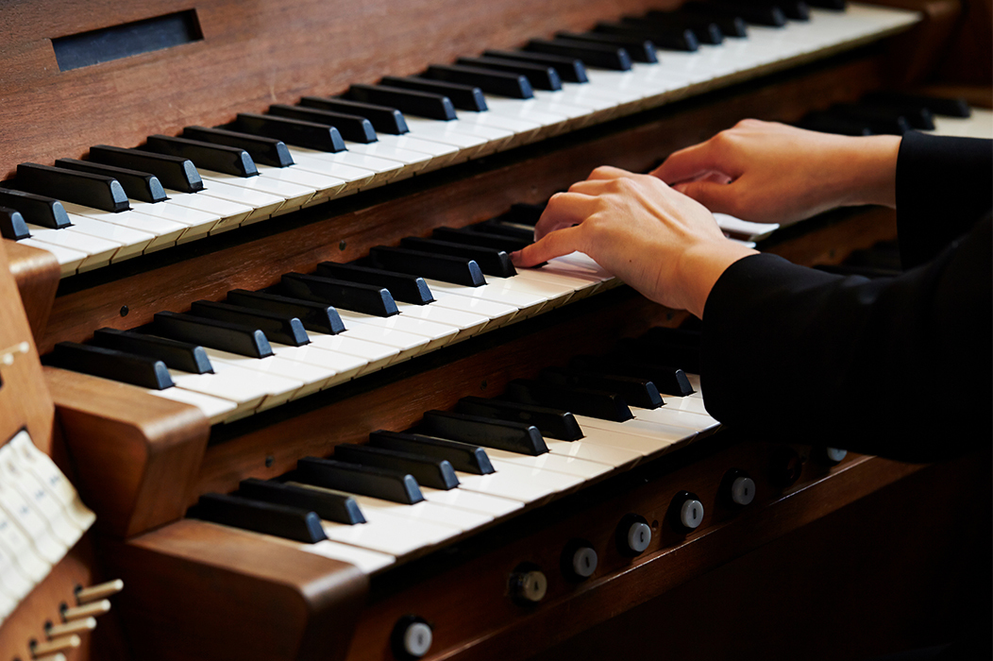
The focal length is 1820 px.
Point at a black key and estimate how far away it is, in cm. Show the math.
Pixel: (260, 516)
Edges: (196, 504), (323, 530)
Size in the image = √((323 − 196)² + (530 − 504)²) = 130 px
Physical size ≈ 8.0 cm
Depth = focal length × physical size ÷ size in the image = 1820 × 8.0 ÷ 130 = 112.0 cm
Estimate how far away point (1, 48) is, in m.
1.282
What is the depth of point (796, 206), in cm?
138.6
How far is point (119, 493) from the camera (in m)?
1.116
